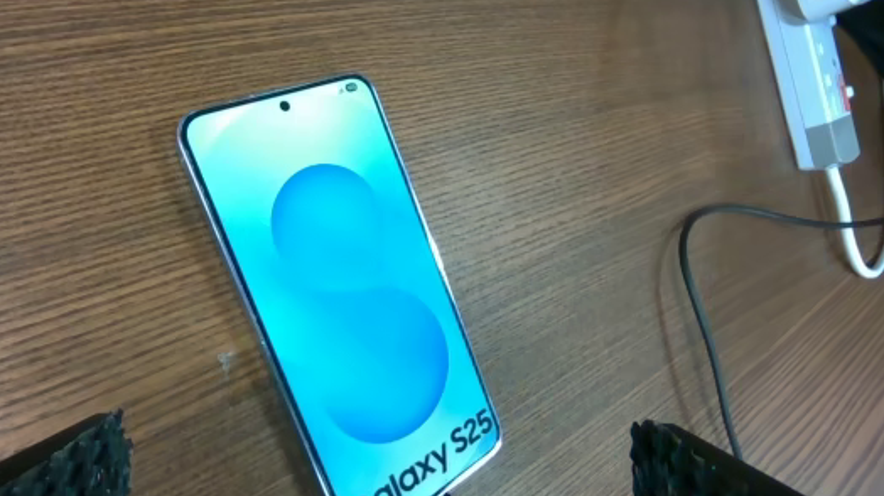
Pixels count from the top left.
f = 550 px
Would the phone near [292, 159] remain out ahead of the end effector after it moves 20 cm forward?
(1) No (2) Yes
1
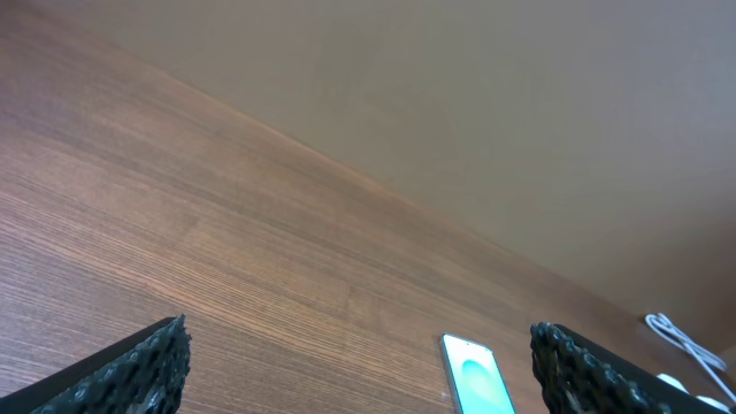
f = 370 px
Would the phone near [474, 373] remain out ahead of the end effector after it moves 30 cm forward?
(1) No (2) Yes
1
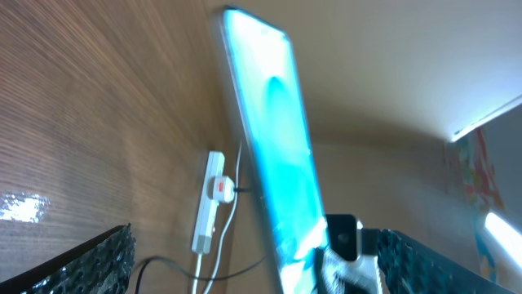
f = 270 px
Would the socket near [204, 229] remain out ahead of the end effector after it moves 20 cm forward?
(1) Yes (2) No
1
